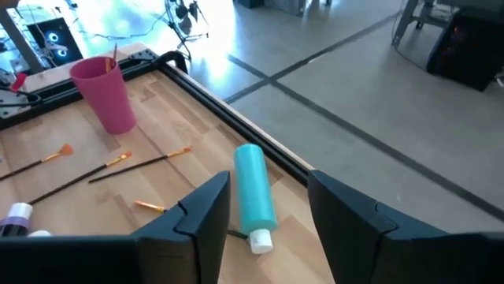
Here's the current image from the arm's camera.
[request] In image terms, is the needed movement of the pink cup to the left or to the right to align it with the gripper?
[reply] right
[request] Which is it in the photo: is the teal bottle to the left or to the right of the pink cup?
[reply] right
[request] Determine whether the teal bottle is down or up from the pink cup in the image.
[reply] down
